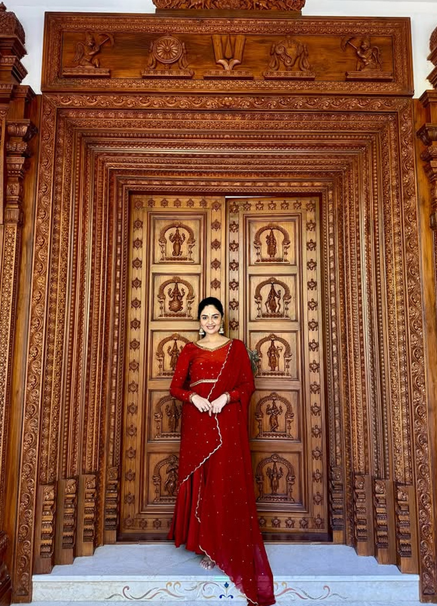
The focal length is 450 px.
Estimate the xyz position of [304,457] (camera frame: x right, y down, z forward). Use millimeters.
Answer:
(689, 1241, 3605)

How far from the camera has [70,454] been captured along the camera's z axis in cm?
317

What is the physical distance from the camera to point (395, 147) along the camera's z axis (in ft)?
11.1

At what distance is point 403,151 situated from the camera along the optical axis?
132 inches

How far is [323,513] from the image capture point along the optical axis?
354cm

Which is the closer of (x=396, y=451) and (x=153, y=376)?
(x=396, y=451)

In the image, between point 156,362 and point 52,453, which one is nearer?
point 52,453

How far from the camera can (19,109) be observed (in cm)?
327

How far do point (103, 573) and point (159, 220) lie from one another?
105 inches

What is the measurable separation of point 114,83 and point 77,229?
1.14 m

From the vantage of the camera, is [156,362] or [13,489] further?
[156,362]

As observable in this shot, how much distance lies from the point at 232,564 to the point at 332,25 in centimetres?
394

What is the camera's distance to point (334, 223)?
371 centimetres

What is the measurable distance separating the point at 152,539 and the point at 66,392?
1.33 metres

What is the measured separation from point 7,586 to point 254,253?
9.64 feet

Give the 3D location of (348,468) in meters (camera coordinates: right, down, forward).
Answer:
(0.98, 1.25, 3.38)

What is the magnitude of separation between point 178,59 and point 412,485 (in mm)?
3527

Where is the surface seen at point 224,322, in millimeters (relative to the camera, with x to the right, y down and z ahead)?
(54, 161, 3760)

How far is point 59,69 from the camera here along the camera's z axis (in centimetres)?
344

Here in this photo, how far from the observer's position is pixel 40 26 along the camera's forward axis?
11.4 ft

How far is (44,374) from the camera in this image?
311 centimetres
